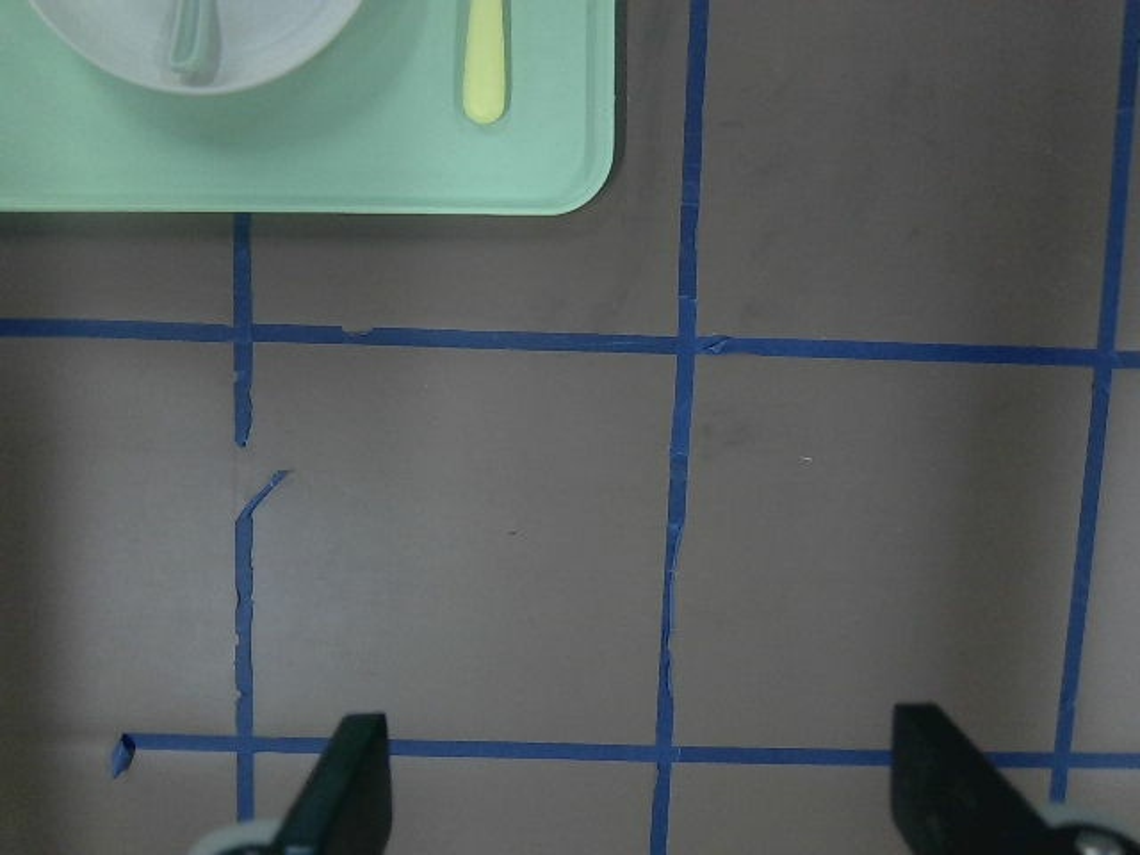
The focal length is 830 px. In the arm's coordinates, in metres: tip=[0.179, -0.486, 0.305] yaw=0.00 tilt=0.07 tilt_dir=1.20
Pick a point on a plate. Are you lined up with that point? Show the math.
Plate: pixel (259, 40)
Spot straight below the gripper: (587, 509)
Offset right in the picture ≈ -0.167 m
Offset up in the picture ≈ 0.255 m
Picture right, in the arm's axes = (cos(yaw), sin(yaw)) = (cos(0.00), sin(0.00)) = (1.000, 0.000)
Picture up, in the arm's axes = (-sin(yaw), cos(yaw)) = (0.000, 1.000)
Move = offset right · picture right + offset up · picture up = -0.167 · (1.000, 0.000) + 0.255 · (0.000, 1.000) = (-0.167, 0.255) m
Goal = tip + move = (0.179, -0.486) + (-0.167, 0.255) = (0.012, -0.231) m
Length of the move = √((-0.167)² + 0.255²) = 0.305 m
Lined up (within 0.02 m)? 0.305 ≥ 0.02, so no
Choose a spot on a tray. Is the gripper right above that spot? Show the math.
Tray: pixel (366, 132)
Spot straight below the gripper: (587, 509)
Offset right in the picture ≈ -0.114 m
Offset up in the picture ≈ 0.207 m
Picture right, in the arm's axes = (cos(yaw), sin(yaw)) = (cos(0.00), sin(0.00)) = (1.000, 0.000)
Picture up, in the arm's axes = (-sin(yaw), cos(yaw)) = (0.000, 1.000)
Move = offset right · picture right + offset up · picture up = -0.114 · (1.000, 0.000) + 0.207 · (0.000, 1.000) = (-0.114, 0.207) m
Goal = tip + move = (0.179, -0.486) + (-0.114, 0.207) = (0.065, -0.279) m
Length of the move = √((-0.114)² + 0.207²) = 0.236 m
Lined up (within 0.02 m)? 0.236 ≥ 0.02, so no
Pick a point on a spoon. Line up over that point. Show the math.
Spoon: pixel (485, 63)
Spot straight below the gripper: (587, 509)
Offset right in the picture ≈ -0.049 m
Offset up in the picture ≈ 0.241 m
Picture right, in the arm's axes = (cos(yaw), sin(yaw)) = (cos(0.00), sin(0.00)) = (1.000, 0.000)
Picture up, in the arm's axes = (-sin(yaw), cos(yaw)) = (0.000, 1.000)
Move = offset right · picture right + offset up · picture up = -0.049 · (1.000, 0.000) + 0.241 · (0.000, 1.000) = (-0.049, 0.241) m
Goal = tip + move = (0.179, -0.486) + (-0.049, 0.241) = (0.130, -0.245) m
Length of the move = √((-0.049)² + 0.241²) = 0.246 m
Lined up before the move (within 0.02 m)? 0.246 ≥ 0.02, so no
